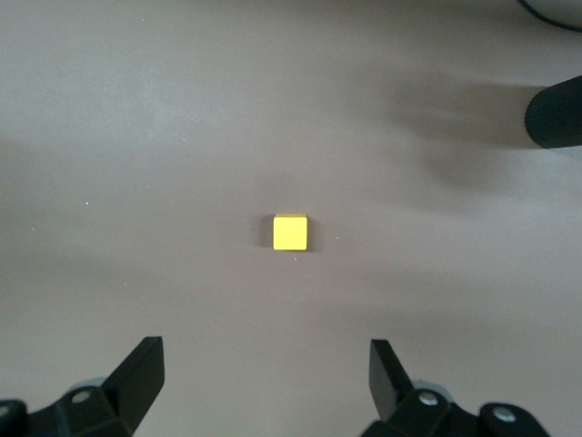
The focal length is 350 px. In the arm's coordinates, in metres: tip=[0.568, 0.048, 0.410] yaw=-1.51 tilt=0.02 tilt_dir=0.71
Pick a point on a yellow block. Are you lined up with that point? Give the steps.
Yellow block: pixel (289, 227)
Where the gripper would land: (287, 235)
Error right in the picture ≈ 0.004 m
Error up in the picture ≈ 0.013 m
Picture right, in the arm's axes = (cos(yaw), sin(yaw)) = (cos(-1.51), sin(-1.51)) = (0.061, -0.998)
Picture up, in the arm's axes = (-sin(yaw), cos(yaw)) = (0.998, 0.061)
Move = error right × picture right + error up × picture up = 0.004 × (0.061, -0.998) + 0.013 × (0.998, 0.061) = (0.013, -0.003) m
Target = tip + move = (0.568, 0.048) + (0.013, -0.003) = (0.581, 0.045) m
Length of the move = √(0.013² + (-0.003)²) = 0.013 m
Lined up (within 0.02 m)? 0.013 < 0.02, so yes
